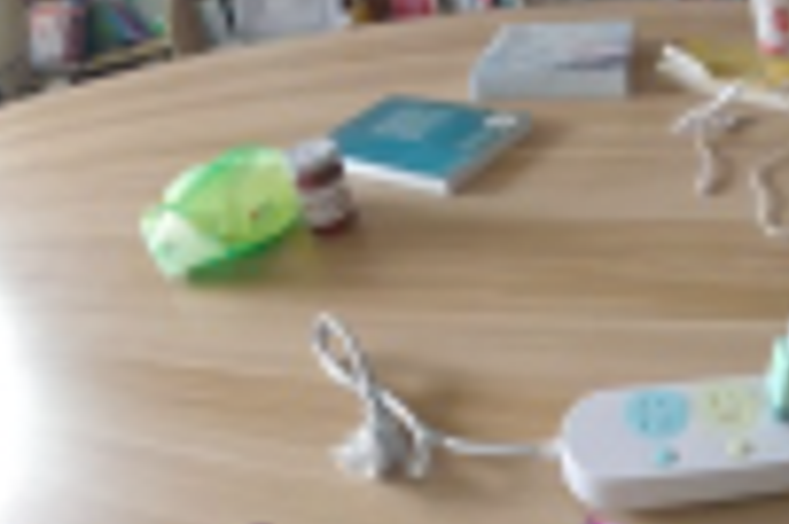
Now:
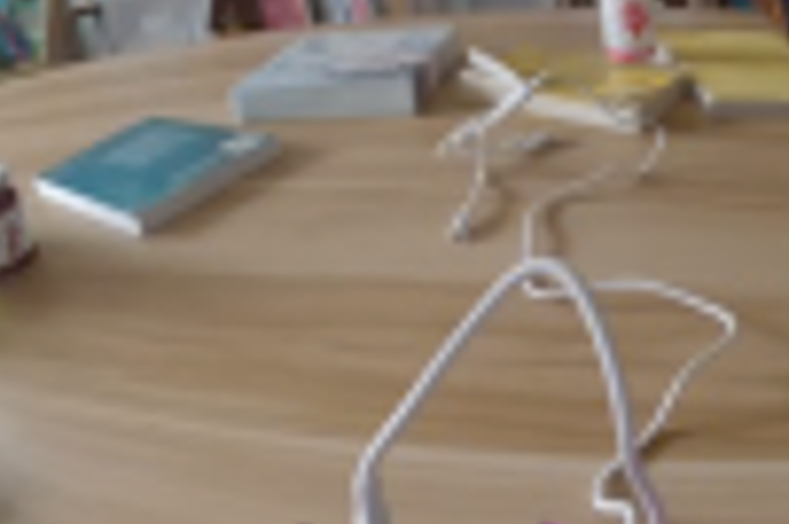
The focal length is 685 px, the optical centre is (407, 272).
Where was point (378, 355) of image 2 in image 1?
[685, 269]
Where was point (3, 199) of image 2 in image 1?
[333, 168]
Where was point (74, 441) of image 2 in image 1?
[486, 341]
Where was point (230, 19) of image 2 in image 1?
out of view
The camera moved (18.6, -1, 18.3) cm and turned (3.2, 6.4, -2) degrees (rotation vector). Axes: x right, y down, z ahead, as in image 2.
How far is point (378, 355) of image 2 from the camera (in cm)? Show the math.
Same point in image 1: (685, 269)
Lens distortion: too large to triangulate
Estimated depth ≈ 37.7 cm
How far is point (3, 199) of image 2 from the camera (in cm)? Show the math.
Same point in image 1: (333, 168)
Lens distortion: too large to triangulate
Estimated depth ≈ 48.5 cm
